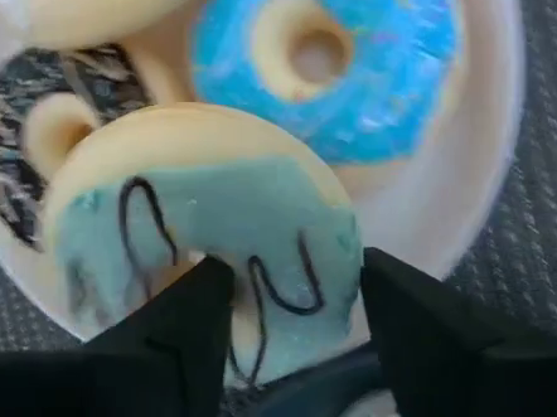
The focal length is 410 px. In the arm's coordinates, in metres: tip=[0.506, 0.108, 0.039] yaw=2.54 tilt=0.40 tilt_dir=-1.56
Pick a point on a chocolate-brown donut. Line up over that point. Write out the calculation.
Chocolate-brown donut: at (43, 153)
Spot straight below the gripper: (298, 263)
Error right in the picture ~ -0.084 m
Error up in the picture ~ 0.029 m
Picture right, in the arm's axes = (cos(yaw), sin(yaw)) = (cos(2.54), sin(2.54)) = (-0.824, 0.566)
Picture up, in the arm's axes = (-sin(yaw), cos(yaw)) = (-0.566, -0.824)
Move = error right * picture right + error up * picture up = -0.084 * (-0.824, 0.566) + 0.029 * (-0.566, -0.824) = (0.053, -0.071) m
New position = tip + move = (0.506, 0.108) + (0.053, -0.071) = (0.559, 0.037) m
Length of the move = sqrt(0.053**2 + (-0.071)**2) = 0.089 m
Lined up before the move (within 0.02 m)? 0.089 >= 0.02, so no
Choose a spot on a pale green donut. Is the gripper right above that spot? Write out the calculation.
Pale green donut: at (219, 209)
Spot straight below the gripper: (298, 263)
Error right in the picture ~ -0.015 m
Error up in the picture ~ 0.015 m
Picture right, in the arm's axes = (cos(yaw), sin(yaw)) = (cos(2.54), sin(2.54)) = (-0.824, 0.566)
Picture up, in the arm's axes = (-sin(yaw), cos(yaw)) = (-0.566, -0.824)
Move = error right * picture right + error up * picture up = -0.015 * (-0.824, 0.566) + 0.015 * (-0.566, -0.824) = (0.004, -0.021) m
New position = tip + move = (0.506, 0.108) + (0.004, -0.021) = (0.510, 0.087) m
Length of the move = sqrt(0.004**2 + (-0.021)**2) = 0.021 m
Lined up (within 0.02 m)? 0.021 >= 0.02, so no
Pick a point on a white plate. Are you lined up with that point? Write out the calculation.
White plate: at (485, 203)
Spot straight below the gripper: (298, 263)
Error right in the picture ~ 0.050 m
Error up in the picture ~ 0.015 m
Picture right, in the arm's axes = (cos(yaw), sin(yaw)) = (cos(2.54), sin(2.54)) = (-0.824, 0.566)
Picture up, in the arm's axes = (-sin(yaw), cos(yaw)) = (-0.566, -0.824)
Move = error right * picture right + error up * picture up = 0.050 * (-0.824, 0.566) + 0.015 * (-0.566, -0.824) = (-0.050, 0.016) m
New position = tip + move = (0.506, 0.108) + (-0.050, 0.016) = (0.456, 0.124) m
Length of the move = sqrt((-0.050)**2 + 0.016**2) = 0.052 m
Lined up (within 0.02 m)? 0.052 >= 0.02, so no
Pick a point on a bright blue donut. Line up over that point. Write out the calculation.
Bright blue donut: at (327, 57)
Spot straight below the gripper: (298, 263)
Error right in the picture ~ 0.006 m
Error up in the picture ~ 0.056 m
Picture right, in the arm's axes = (cos(yaw), sin(yaw)) = (cos(2.54), sin(2.54)) = (-0.824, 0.566)
Picture up, in the arm's axes = (-sin(yaw), cos(yaw)) = (-0.566, -0.824)
Move = error right * picture right + error up * picture up = 0.006 * (-0.824, 0.566) + 0.056 * (-0.566, -0.824) = (-0.037, -0.043) m
New position = tip + move = (0.506, 0.108) + (-0.037, -0.043) = (0.469, 0.065) m
Length of the move = sqrt((-0.037)**2 + (-0.043)**2) = 0.057 m
Lined up before the move (within 0.02 m)? 0.057 >= 0.02, so no
